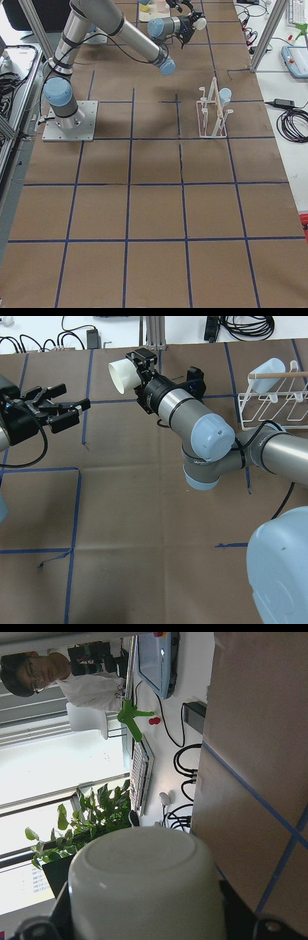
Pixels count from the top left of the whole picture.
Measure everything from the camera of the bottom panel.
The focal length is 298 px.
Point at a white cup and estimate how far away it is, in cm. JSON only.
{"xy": [145, 888], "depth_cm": 9.7}
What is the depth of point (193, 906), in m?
0.101
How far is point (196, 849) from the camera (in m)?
0.115
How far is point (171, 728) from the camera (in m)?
0.853
